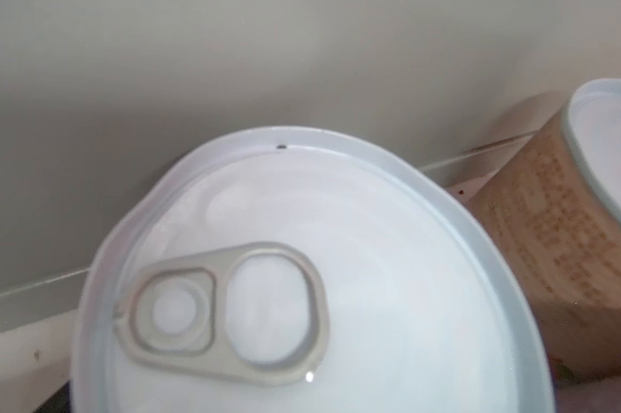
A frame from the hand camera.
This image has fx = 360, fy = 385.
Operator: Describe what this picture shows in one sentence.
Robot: A close-up from above of a white can lid with a pull tab, with a second can with a tan-brown label to its right and a plain pale grey surface behind.
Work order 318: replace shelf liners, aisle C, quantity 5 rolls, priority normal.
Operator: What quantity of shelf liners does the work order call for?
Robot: 5 rolls
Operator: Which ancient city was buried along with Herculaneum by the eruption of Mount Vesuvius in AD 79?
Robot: Pompeii was buried by the eruption.
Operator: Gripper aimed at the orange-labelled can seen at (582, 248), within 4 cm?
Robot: Nope.
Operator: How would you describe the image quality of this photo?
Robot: The picture is rather soft and slightly blurry, with bright highlights on the white surface.
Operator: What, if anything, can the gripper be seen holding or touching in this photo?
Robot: Nothing that can be seen
